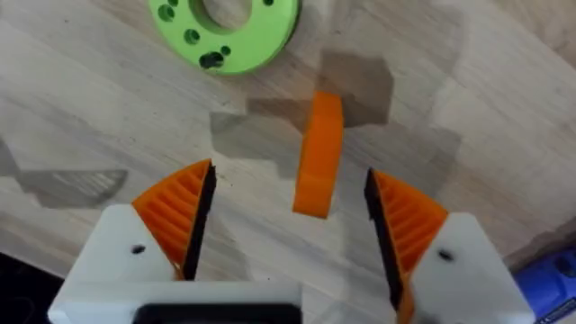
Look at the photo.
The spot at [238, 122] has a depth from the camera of 255 mm.
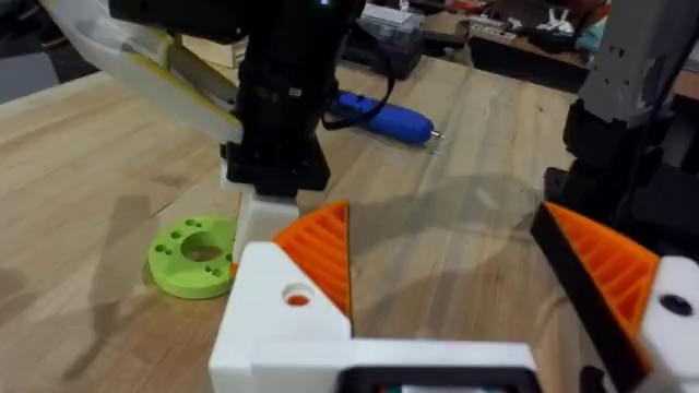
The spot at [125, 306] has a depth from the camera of 316 mm.
